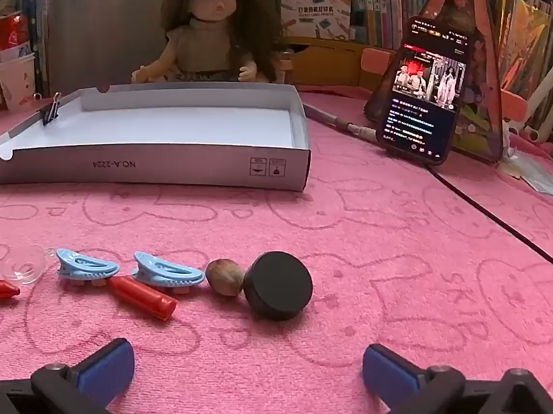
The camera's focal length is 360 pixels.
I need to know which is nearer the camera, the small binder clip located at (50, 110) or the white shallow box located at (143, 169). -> white shallow box
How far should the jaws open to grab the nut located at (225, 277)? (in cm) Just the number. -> 2.0
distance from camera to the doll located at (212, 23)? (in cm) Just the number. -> 43.9
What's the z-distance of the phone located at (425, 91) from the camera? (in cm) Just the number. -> 32.3
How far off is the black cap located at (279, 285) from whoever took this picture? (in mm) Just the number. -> 175
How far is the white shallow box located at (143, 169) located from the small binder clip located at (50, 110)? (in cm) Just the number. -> 22.4
